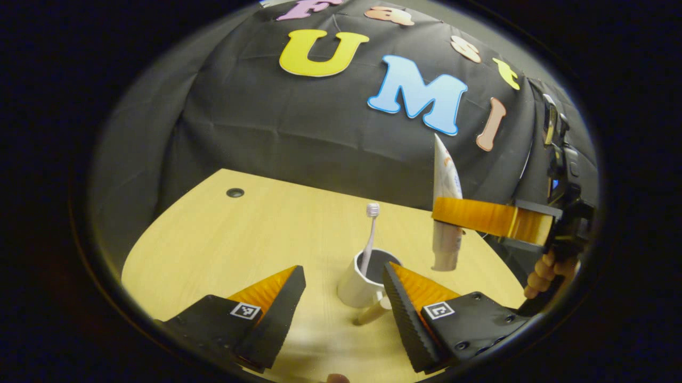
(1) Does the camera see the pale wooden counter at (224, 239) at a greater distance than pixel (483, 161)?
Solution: No.
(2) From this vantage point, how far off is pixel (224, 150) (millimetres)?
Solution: Looks like 543 mm.
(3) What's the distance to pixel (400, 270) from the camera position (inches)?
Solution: Approximately 4.9 in.
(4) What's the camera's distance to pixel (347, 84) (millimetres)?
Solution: Close to 460 mm.
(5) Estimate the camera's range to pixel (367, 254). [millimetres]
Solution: 224 mm or so.
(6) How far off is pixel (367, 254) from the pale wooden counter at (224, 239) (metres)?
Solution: Around 0.286 m, point to point.
